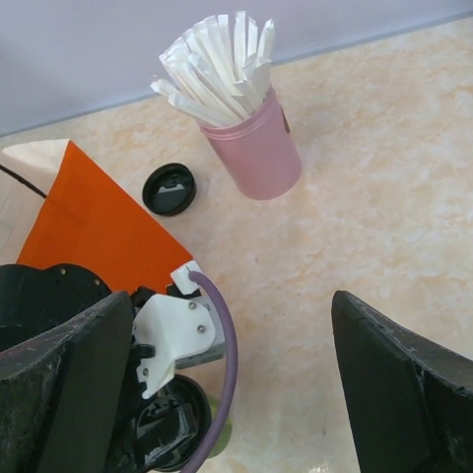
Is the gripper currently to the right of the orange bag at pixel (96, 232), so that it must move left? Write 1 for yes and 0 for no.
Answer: 1
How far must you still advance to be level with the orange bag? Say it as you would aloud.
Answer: Two hundred eighteen millimetres.
